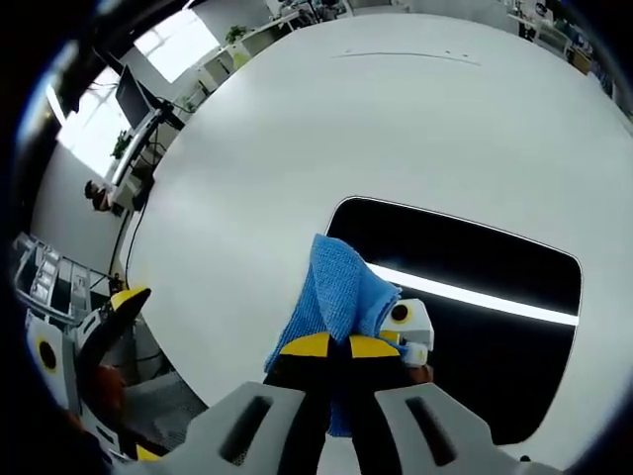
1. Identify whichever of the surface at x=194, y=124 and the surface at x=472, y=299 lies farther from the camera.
The surface at x=194, y=124
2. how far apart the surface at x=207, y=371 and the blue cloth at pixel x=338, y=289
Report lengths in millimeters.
178 mm
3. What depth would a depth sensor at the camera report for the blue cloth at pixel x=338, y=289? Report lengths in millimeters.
112 mm
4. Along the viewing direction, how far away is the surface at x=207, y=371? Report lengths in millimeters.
158 mm
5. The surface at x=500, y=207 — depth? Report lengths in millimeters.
123 mm
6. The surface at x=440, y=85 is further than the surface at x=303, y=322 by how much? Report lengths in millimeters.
71 mm
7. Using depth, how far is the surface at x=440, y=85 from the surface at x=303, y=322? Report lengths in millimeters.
313 mm
